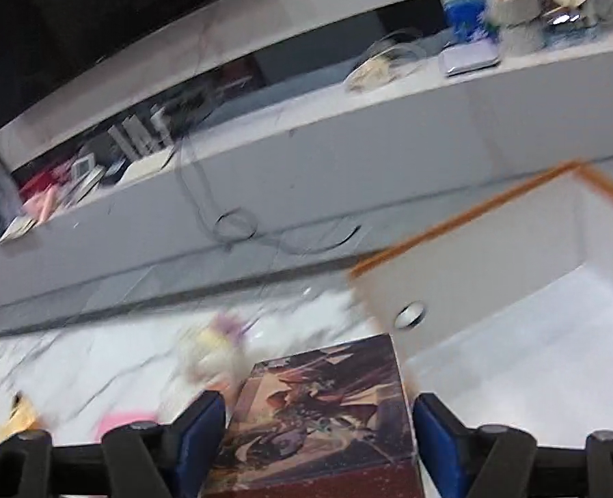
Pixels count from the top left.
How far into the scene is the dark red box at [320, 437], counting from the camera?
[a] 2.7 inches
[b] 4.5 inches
[b] 4.5 inches
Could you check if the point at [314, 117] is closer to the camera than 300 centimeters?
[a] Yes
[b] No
[a] Yes
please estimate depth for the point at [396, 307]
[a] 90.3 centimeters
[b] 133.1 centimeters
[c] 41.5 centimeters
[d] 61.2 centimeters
[c] 41.5 centimeters
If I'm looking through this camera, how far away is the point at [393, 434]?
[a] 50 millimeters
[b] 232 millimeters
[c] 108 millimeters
[c] 108 millimeters
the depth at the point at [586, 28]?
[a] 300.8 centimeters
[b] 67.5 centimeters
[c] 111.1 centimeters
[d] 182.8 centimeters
[c] 111.1 centimeters
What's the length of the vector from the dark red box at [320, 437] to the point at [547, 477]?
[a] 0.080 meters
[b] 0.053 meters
[b] 0.053 meters
